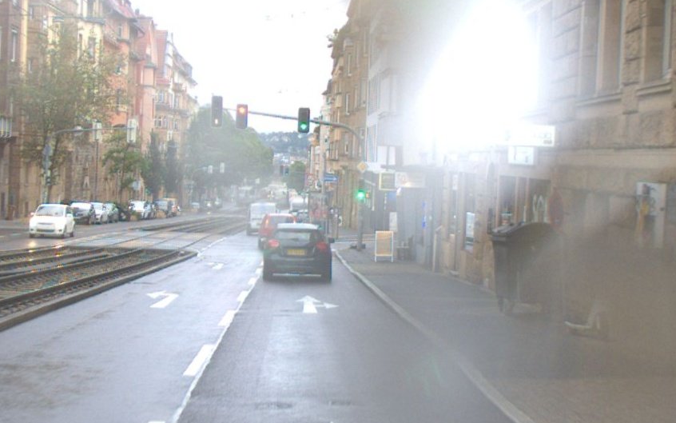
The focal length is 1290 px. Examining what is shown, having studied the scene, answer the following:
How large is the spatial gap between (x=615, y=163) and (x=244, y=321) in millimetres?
5708

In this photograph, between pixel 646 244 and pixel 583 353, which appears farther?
pixel 646 244

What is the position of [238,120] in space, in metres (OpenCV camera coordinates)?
(-4.30, -3.75, 55.75)

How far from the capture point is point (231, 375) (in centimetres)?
1251

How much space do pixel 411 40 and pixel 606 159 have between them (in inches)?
1174

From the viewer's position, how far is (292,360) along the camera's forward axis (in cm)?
1370

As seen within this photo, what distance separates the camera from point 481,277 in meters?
31.0

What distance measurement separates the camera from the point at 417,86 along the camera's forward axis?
48.3 metres

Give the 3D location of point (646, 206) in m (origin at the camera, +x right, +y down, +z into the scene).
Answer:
(3.65, -0.05, 15.28)

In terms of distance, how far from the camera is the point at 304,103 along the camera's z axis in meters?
55.7

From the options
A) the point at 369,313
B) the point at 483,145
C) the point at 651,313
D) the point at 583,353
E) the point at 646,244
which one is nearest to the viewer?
the point at 583,353

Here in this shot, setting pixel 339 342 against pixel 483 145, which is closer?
pixel 339 342

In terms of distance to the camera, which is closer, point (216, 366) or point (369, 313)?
point (216, 366)

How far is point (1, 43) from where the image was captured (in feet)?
252

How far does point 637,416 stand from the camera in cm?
995

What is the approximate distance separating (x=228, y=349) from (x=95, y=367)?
2.40 meters

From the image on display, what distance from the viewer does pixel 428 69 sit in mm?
46698

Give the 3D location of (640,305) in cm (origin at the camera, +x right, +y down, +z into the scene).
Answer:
(399, 118, 1705)

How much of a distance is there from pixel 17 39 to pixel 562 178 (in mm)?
64923

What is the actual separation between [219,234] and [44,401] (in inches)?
2236

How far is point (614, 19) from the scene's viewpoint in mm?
19355

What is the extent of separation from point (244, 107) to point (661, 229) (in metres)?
41.9

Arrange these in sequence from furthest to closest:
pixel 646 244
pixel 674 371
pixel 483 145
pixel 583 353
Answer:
pixel 483 145, pixel 646 244, pixel 583 353, pixel 674 371
